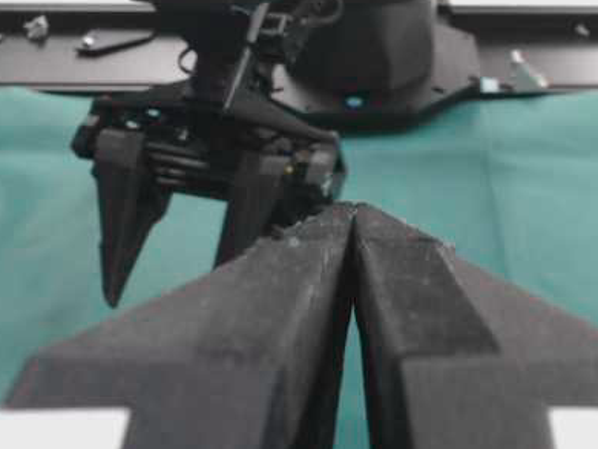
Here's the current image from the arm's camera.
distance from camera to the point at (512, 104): 68.9 centimeters.
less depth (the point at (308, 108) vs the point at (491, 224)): The point at (491, 224).
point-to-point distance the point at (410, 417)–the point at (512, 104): 65.5 centimeters.
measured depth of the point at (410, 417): 5.7 centimeters.
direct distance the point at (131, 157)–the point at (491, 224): 24.7 centimeters.
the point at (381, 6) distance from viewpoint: 64.8 centimeters.
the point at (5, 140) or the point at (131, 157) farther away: The point at (5, 140).
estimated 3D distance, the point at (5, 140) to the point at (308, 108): 20.8 centimeters.
